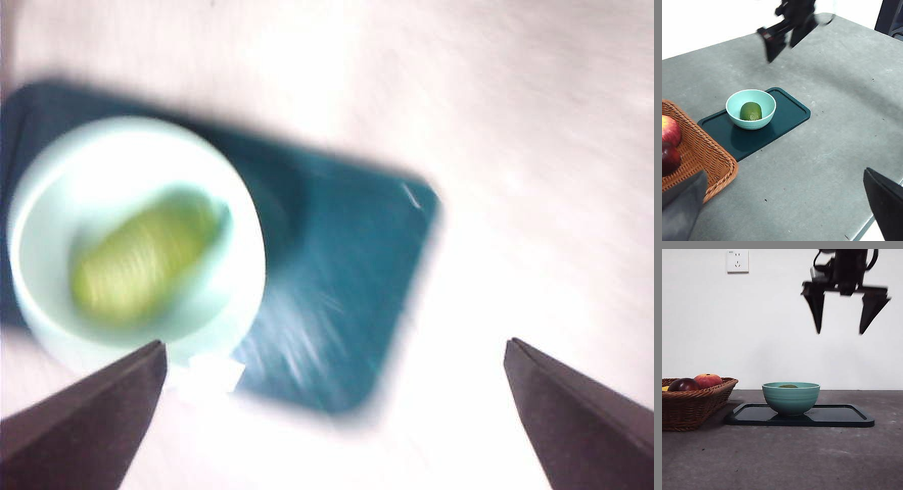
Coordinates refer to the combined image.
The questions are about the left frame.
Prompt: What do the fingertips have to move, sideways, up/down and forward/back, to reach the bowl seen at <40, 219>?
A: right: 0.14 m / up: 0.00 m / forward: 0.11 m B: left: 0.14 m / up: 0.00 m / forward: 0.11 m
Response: B

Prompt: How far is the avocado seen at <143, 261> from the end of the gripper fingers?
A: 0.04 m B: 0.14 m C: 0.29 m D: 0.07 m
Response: B

